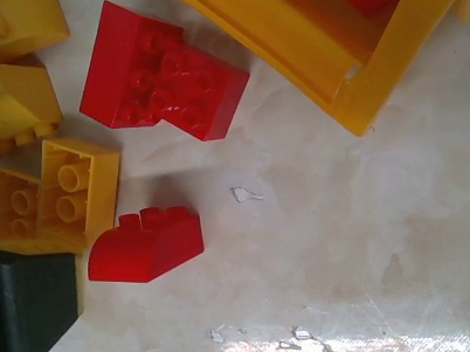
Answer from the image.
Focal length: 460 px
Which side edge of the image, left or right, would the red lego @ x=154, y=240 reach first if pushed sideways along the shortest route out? Left.
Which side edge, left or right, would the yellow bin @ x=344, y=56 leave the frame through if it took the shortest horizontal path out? Right.
